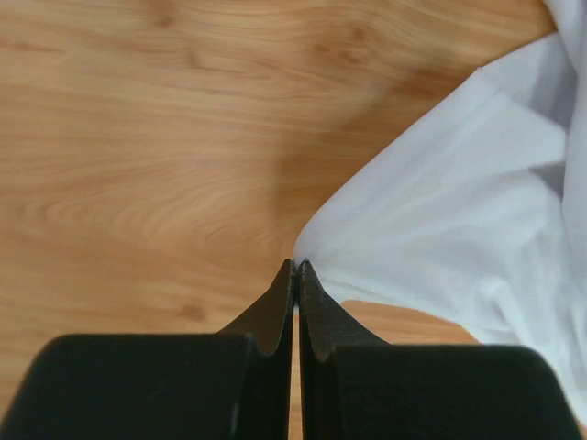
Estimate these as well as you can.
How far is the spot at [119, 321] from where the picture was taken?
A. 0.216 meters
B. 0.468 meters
A. 0.216 meters

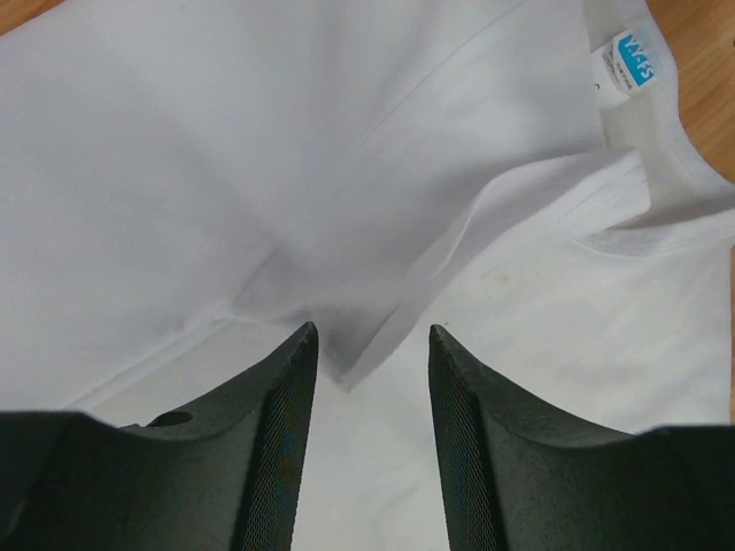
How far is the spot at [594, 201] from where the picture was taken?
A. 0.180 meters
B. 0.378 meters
A. 0.180 meters

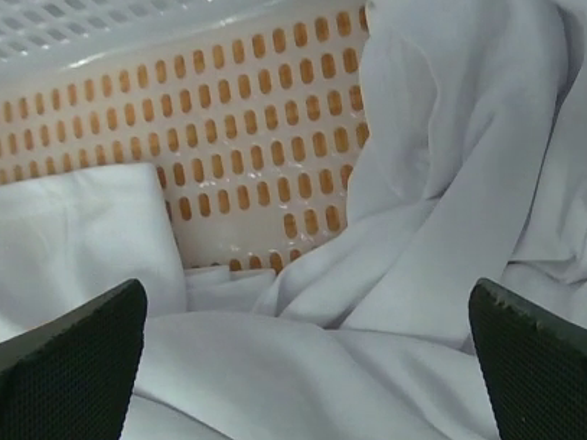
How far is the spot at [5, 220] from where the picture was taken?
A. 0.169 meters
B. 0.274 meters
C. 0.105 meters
B. 0.274 meters

